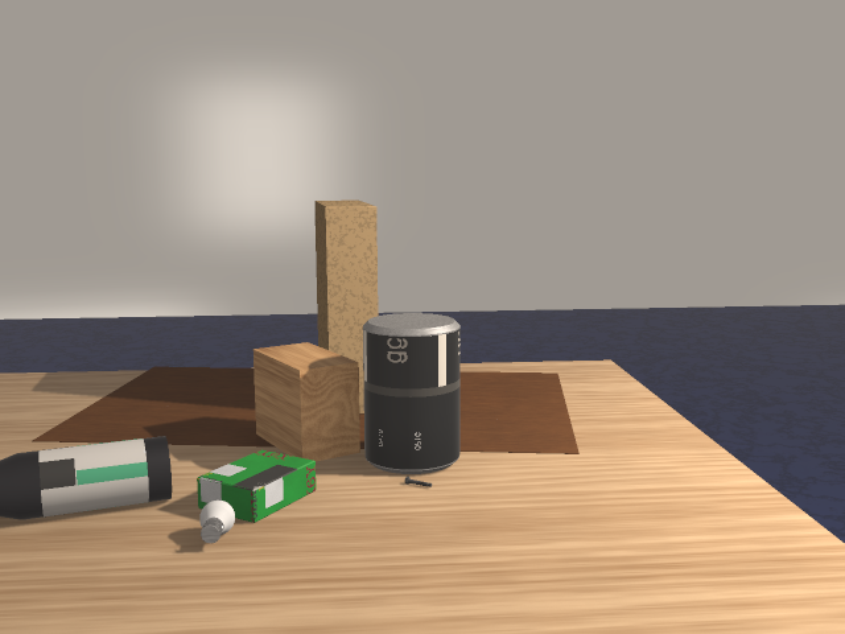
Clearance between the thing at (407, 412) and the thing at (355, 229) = 3.8in
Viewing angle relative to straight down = 80 deg
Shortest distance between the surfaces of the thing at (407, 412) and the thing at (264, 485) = 2.2in
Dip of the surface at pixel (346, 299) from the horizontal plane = 90 deg
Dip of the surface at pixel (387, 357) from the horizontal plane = 90 deg
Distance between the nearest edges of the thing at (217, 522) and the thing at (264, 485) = 0.5in
